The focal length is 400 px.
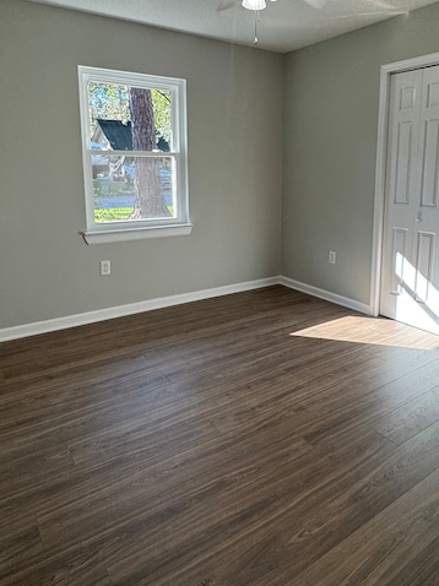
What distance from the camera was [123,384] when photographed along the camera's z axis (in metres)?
2.77

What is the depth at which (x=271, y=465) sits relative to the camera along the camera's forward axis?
200 cm

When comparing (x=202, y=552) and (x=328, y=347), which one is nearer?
(x=202, y=552)

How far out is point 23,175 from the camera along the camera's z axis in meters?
3.23

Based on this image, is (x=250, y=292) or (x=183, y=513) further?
(x=250, y=292)

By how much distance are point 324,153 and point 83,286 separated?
2.61m

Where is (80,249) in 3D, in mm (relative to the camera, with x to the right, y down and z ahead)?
(-1176, -419, 3606)

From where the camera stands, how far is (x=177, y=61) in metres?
3.54

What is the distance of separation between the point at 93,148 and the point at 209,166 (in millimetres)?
1103

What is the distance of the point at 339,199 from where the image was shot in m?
3.82

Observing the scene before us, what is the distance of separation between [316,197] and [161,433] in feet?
9.24

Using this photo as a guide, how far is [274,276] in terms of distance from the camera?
4.80 meters

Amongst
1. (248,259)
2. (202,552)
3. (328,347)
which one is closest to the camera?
(202,552)

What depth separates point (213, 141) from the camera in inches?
154

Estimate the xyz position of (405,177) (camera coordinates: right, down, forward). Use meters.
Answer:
(1.59, -1.00, 3.18)

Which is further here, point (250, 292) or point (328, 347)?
point (250, 292)

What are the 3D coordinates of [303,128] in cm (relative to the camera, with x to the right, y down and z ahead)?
(91, -179, 403)

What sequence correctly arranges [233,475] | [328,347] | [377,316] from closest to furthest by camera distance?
[233,475] → [328,347] → [377,316]

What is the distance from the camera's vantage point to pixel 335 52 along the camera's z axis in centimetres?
348

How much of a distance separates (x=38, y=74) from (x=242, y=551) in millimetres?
3364

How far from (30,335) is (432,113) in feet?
12.1

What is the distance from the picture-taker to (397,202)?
10.8 feet

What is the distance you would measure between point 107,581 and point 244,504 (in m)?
0.54
